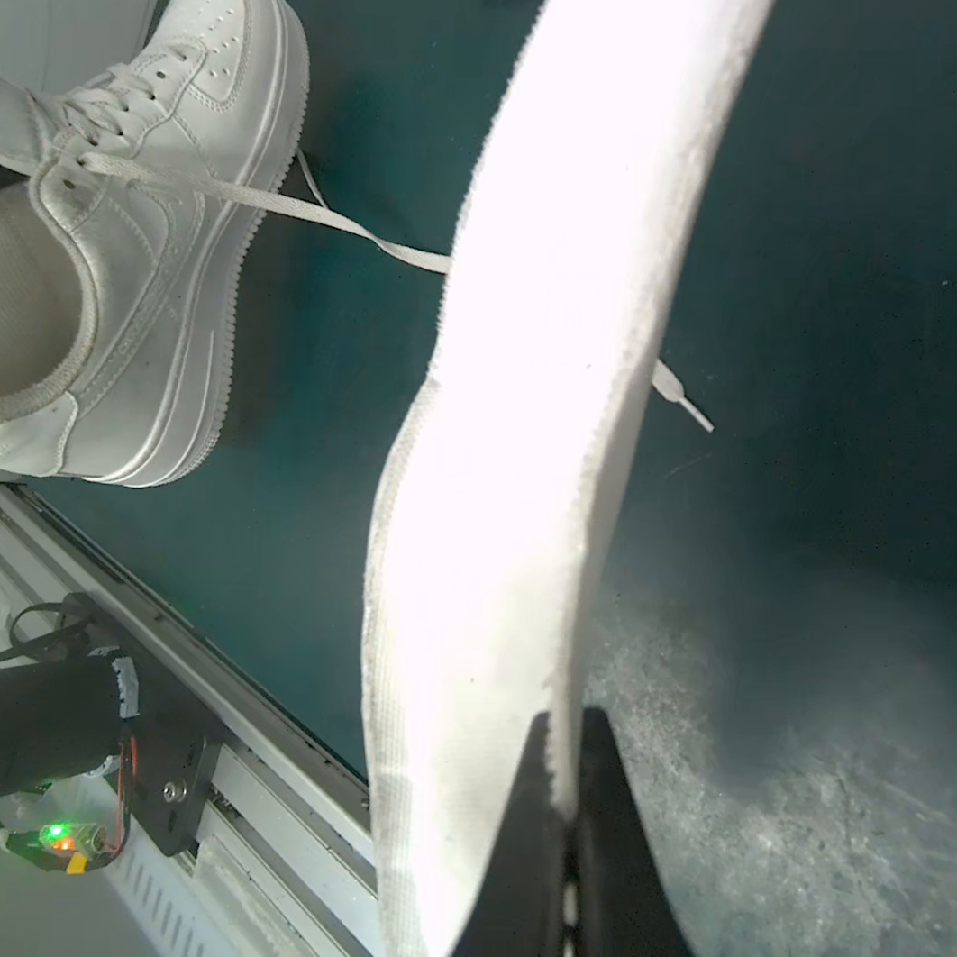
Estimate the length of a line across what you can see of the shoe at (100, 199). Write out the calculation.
Physical span: about 19.8 cm
Edge pixels: (27, 474), (141, 51)
Span in the image = sqrt((141 - 27)^2 + (474 - 51)^2) = 438 px
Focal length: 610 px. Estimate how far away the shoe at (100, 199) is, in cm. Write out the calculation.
Depth = focal length * physical span / span in the image = 610 * 19.8 / 438 = 27.6 cm
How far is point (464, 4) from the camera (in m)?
0.34
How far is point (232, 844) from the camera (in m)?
0.32
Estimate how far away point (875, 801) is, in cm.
18.8
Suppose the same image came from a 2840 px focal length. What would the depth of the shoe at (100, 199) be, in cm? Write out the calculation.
Depth = focal length * physical span / span in the image = 2840 * 19.8 / 438 = 128.4 cm
